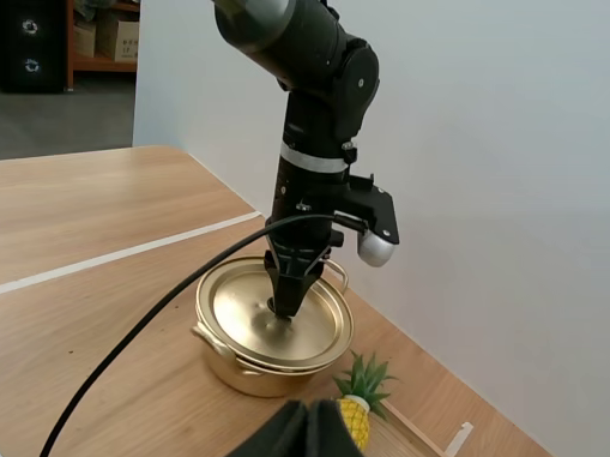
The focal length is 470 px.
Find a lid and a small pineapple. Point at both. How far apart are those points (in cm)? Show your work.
Lid: pixel (234, 293), depth ~ 49.3 cm
Small pineapple: pixel (362, 398), depth ~ 47.1 cm
Offset across the image ~ 17.3 cm
Depth offset = 49.3 - 47.1 = 2.2 cm
Distance = sqrt(offset across the image**2 + depth offset**2) = sqrt(17.3**2 + 2.2**2) = 17.4 cm
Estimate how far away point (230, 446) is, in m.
0.440
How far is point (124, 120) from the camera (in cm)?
206.5
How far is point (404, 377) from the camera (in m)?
0.605
